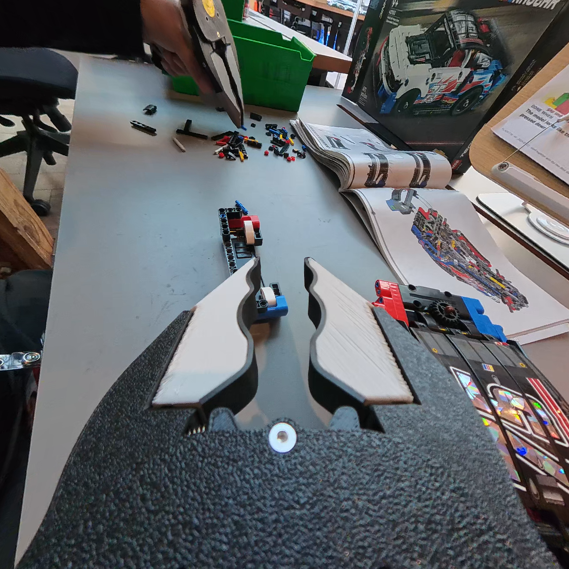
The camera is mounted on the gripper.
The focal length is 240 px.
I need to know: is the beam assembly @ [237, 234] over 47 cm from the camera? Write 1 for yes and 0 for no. 0
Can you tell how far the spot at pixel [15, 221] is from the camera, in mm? 778 mm
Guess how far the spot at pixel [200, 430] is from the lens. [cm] 6.4 cm
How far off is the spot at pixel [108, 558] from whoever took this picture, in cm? 3.7 cm
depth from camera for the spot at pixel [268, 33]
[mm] 577 mm
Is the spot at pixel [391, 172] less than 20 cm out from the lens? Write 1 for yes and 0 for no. 0
